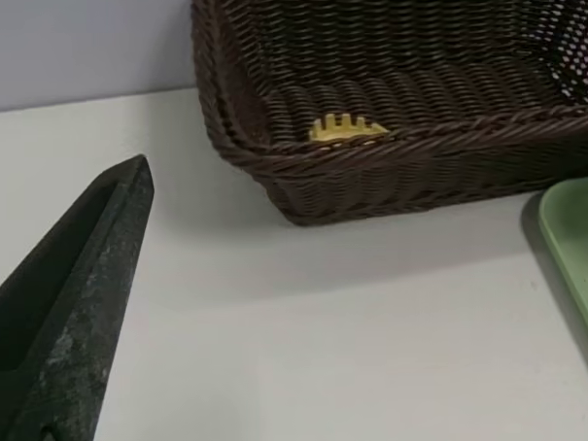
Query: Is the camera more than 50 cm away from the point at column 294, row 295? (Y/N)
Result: N
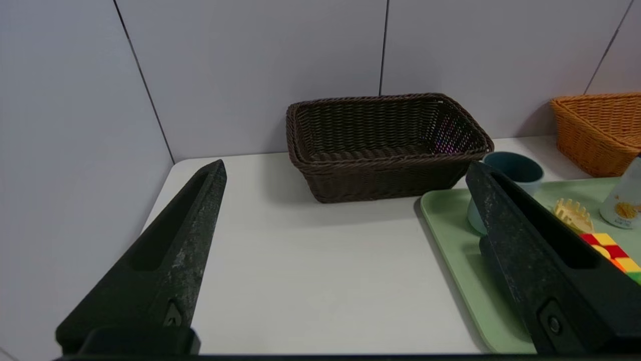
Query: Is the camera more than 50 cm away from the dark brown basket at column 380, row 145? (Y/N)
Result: Y
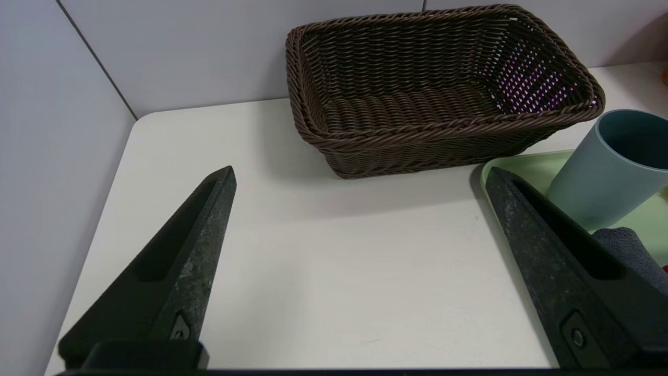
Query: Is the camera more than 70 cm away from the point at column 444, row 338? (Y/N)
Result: N
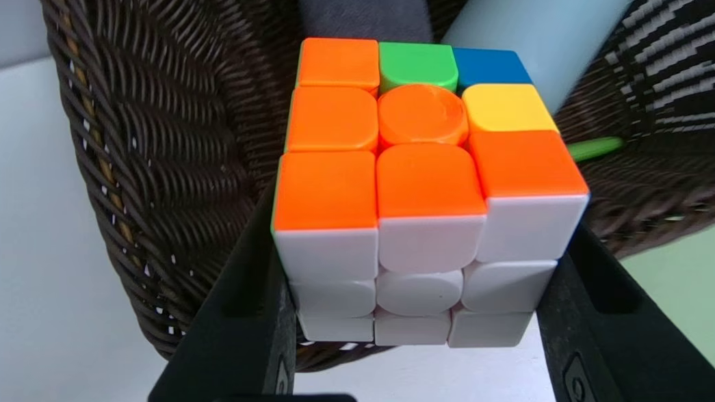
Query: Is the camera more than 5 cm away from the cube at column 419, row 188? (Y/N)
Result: Y
